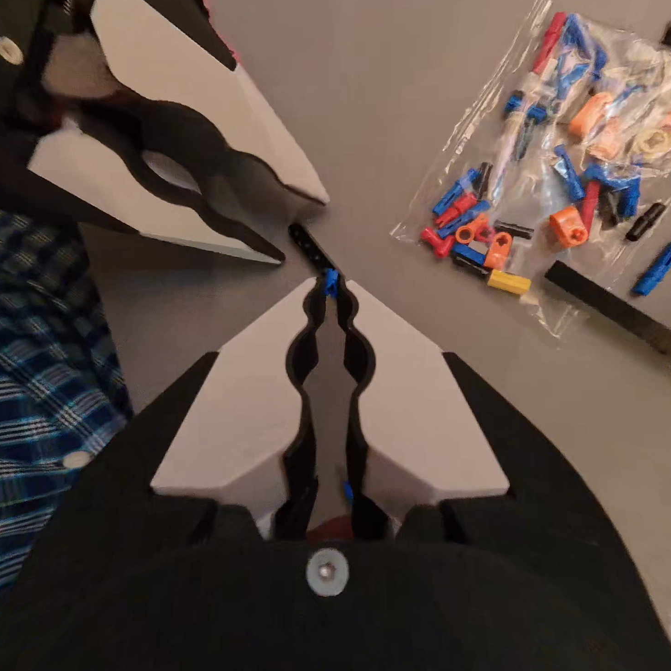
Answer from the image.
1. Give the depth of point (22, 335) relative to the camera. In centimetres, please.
20.5 cm
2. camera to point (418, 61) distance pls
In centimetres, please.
16.2 cm
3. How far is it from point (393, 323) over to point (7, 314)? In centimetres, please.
23.2 cm
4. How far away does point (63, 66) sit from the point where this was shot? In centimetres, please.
11.7 cm
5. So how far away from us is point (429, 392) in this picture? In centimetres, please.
8.4 cm
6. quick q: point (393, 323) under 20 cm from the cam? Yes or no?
yes
